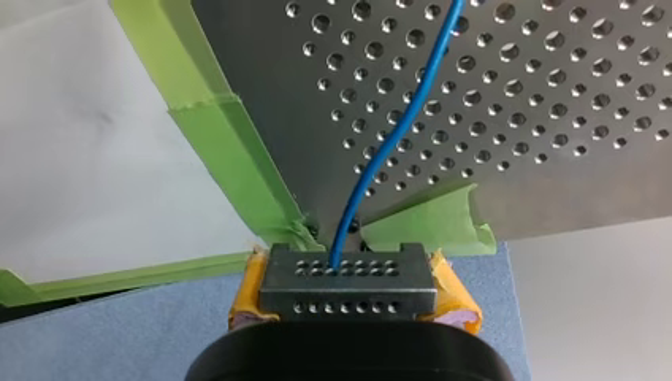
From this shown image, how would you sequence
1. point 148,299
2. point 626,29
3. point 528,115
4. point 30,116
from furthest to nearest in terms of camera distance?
point 148,299, point 30,116, point 528,115, point 626,29

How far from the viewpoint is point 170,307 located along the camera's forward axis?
424 millimetres

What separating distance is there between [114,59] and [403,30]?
0.150 m

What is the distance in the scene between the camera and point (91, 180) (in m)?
0.321

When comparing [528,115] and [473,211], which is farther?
[473,211]

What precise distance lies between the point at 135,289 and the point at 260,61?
0.267 meters

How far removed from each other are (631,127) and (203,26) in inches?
8.88

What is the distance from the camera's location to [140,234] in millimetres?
362

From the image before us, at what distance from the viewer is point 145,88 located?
0.262 metres

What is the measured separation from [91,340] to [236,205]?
0.777 feet

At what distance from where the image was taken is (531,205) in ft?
0.984

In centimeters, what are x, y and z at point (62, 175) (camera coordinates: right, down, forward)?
(-18.4, -1.9, 32.1)

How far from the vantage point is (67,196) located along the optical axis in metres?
0.336

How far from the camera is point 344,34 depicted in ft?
0.753

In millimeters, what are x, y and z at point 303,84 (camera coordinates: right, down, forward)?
(-18, -63, 251)

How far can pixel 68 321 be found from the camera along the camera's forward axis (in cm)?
43.8

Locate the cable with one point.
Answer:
[387,146]

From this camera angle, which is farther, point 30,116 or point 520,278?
point 520,278
